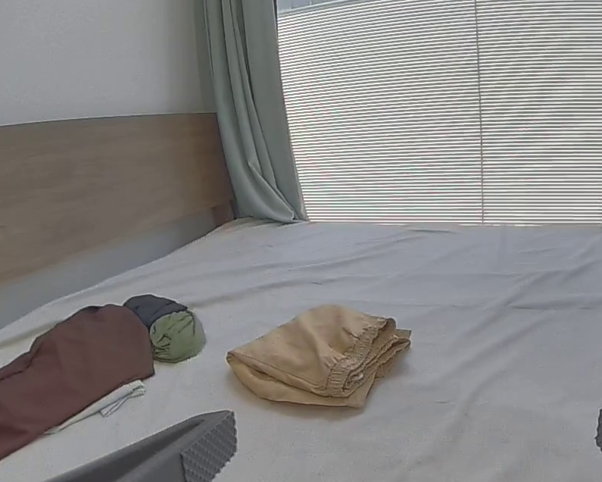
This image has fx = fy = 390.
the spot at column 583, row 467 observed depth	321 mm.
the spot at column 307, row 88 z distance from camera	1612 mm.
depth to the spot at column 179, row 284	1091 mm.
